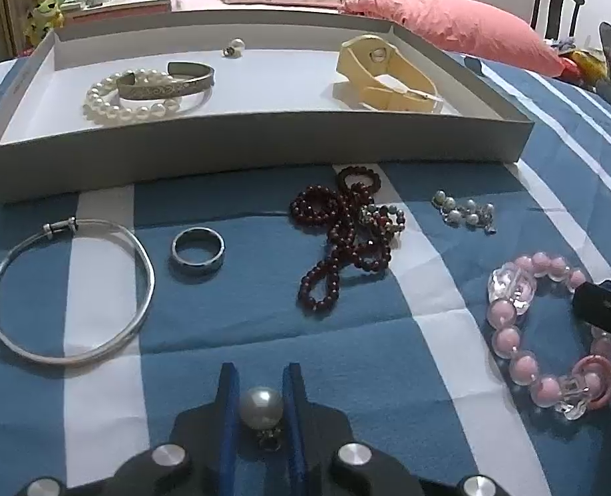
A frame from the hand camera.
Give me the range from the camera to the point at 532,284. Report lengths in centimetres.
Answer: about 17.1 centimetres
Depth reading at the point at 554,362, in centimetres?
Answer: about 15.2 centimetres
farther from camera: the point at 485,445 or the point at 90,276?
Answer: the point at 90,276
